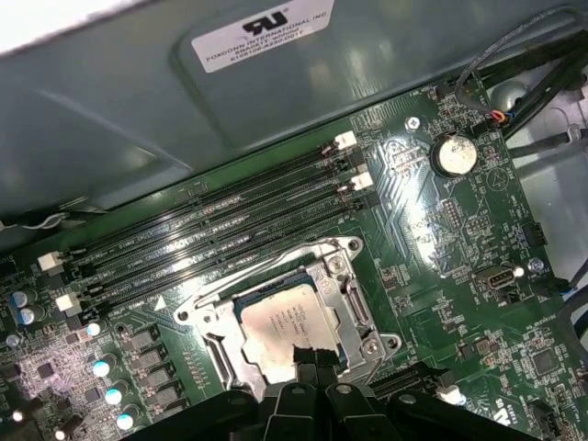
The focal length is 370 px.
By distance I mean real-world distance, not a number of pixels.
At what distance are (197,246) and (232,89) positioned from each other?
10.3cm

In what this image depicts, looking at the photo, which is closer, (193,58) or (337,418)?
(193,58)

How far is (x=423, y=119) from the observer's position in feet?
0.62

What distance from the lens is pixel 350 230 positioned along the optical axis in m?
0.19

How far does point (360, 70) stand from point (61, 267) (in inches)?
6.16

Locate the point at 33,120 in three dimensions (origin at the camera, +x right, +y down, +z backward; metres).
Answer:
(-0.057, -0.023, -0.079)

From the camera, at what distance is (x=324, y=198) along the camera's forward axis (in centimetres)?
18.6

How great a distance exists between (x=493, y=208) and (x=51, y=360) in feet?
0.80

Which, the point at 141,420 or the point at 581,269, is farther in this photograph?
the point at 141,420

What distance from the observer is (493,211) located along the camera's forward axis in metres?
0.19

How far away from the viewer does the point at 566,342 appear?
19.8 centimetres

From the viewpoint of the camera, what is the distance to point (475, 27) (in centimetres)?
13.1

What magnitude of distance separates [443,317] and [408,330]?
2.0 cm

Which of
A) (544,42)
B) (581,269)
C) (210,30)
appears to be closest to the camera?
(210,30)

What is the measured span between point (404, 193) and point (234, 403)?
13.4 centimetres

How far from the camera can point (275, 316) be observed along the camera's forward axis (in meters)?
0.18

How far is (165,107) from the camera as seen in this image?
3.69 inches

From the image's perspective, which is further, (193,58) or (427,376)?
(427,376)

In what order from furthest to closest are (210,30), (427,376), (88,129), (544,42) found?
(544,42)
(427,376)
(88,129)
(210,30)

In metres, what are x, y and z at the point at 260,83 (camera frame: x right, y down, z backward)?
(-0.009, -0.040, -0.102)

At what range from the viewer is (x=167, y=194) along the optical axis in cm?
18.4

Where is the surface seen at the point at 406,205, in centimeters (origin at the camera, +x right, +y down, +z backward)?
(6.0, -1.1, -19.1)

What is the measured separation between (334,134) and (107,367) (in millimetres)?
162
